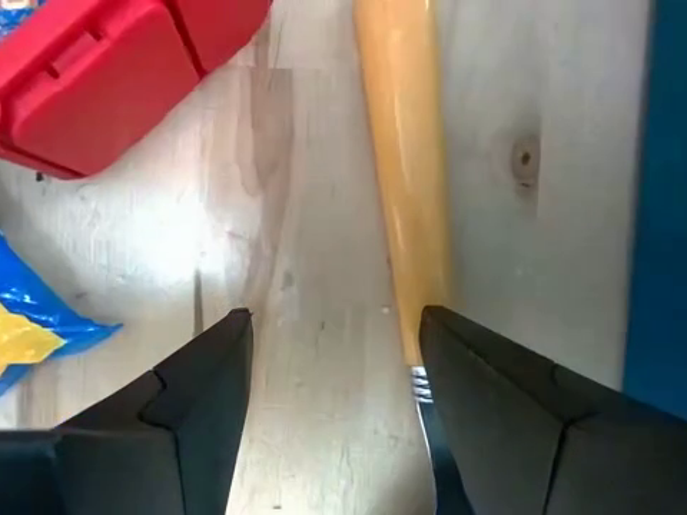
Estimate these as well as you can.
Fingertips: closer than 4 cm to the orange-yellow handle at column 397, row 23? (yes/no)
no
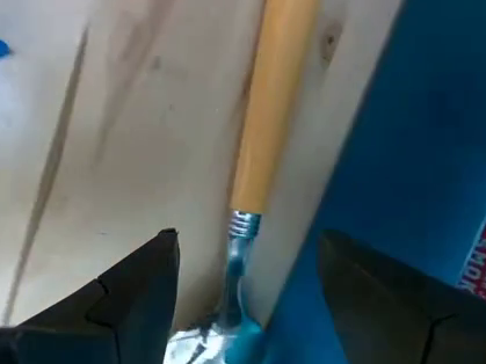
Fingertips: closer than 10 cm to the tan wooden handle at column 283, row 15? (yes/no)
yes
